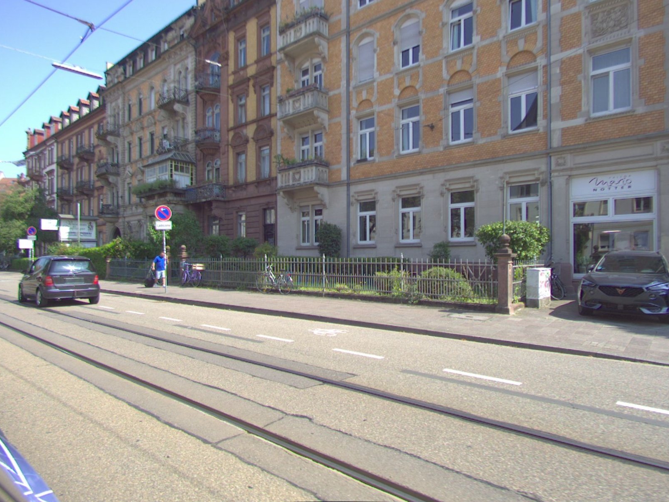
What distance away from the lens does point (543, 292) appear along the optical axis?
35.9ft

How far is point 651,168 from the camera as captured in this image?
12997 mm

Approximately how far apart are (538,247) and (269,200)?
53.8 ft

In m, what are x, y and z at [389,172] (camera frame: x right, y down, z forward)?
(2.57, -3.53, 19.21)

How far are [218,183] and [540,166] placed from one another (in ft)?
64.1

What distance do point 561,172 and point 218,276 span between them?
1439 centimetres

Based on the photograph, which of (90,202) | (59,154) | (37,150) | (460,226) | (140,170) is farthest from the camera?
(37,150)

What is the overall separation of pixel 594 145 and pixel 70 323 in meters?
15.9

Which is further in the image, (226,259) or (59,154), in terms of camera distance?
(59,154)

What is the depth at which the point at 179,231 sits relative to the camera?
22.7 metres

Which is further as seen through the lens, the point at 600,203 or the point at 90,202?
the point at 90,202

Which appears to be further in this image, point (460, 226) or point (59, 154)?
point (59, 154)

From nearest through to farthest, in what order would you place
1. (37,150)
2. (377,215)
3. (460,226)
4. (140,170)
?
(460,226) < (377,215) < (140,170) < (37,150)

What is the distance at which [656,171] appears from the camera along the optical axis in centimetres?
1291

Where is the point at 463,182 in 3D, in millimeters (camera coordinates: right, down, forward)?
(5302, -2744, 17088)

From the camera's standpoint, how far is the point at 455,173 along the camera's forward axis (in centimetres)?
1726

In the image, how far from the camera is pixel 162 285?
1930 centimetres

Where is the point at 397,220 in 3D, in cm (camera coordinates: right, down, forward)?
(292, -138, 1920)

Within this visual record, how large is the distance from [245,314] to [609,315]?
8.68 meters

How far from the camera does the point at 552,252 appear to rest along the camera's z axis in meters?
14.7

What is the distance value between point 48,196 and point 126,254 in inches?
1459

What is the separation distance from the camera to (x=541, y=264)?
12.3 metres

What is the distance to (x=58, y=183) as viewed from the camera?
50976 millimetres
